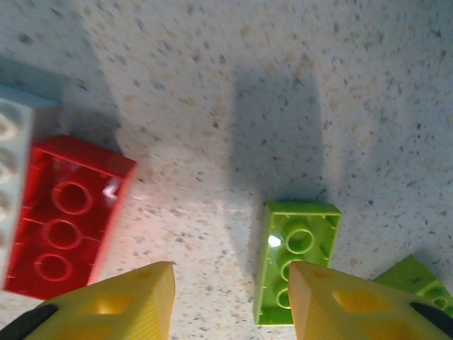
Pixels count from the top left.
**Project the fingertip-to-green lego seen at (301, 230) vector onto the approach axis: how long is it (mm)? Roughly is fine.**
29 millimetres

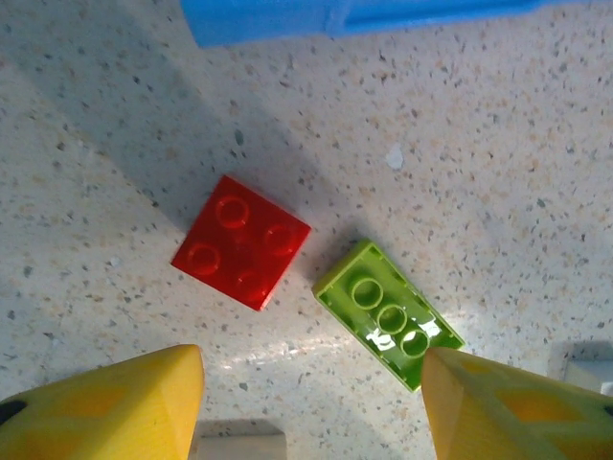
**Project the fingertip-to-blue tray seen at (217, 21) vector onto the approach axis: how long is it (mm)? Roughly is fine.**
40 millimetres

